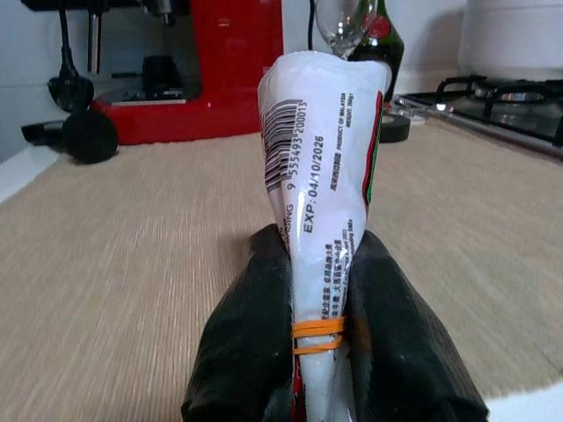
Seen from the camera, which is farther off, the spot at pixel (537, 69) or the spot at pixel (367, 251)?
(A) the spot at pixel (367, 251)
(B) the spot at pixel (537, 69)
(B)
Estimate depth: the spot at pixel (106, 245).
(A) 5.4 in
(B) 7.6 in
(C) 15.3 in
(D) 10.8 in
(B)
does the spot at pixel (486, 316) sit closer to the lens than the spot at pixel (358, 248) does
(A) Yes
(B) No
(B)
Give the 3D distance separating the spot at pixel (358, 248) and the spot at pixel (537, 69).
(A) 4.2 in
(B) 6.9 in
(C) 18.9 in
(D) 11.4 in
(C)
